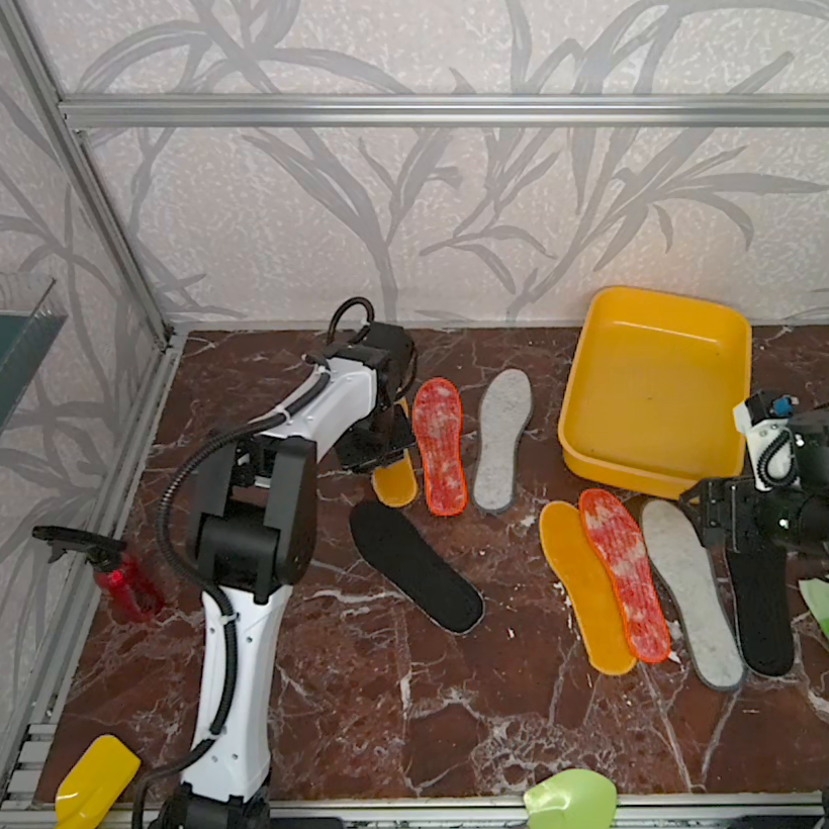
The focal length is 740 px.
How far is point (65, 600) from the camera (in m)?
0.98
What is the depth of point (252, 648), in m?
0.63
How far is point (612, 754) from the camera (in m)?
0.82
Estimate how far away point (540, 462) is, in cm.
106.1
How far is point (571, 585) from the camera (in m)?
0.94
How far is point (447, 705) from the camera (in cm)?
84.8
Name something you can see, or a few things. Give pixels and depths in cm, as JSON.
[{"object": "near yellow insole", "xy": [563, 536], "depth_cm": 98.4}, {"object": "red spray bottle", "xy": [131, 601], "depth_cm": 90.4}, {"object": "green garden trowel", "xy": [566, 813], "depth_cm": 77.6}]
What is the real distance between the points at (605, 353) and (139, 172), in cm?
73.2
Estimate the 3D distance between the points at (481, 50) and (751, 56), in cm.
33.7
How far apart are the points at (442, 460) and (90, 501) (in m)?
0.51
